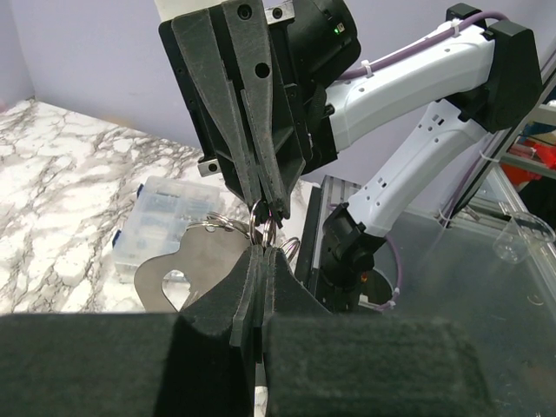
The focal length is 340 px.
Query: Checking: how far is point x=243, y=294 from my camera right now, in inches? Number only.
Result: 3.7
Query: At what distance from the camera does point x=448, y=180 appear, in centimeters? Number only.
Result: 76.8
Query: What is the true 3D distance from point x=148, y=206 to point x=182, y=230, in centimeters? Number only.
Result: 7.8
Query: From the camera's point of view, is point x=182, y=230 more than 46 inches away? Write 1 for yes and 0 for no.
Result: 0
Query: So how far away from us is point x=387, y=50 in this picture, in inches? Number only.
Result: 25.3
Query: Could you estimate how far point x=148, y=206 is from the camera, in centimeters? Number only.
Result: 58.2
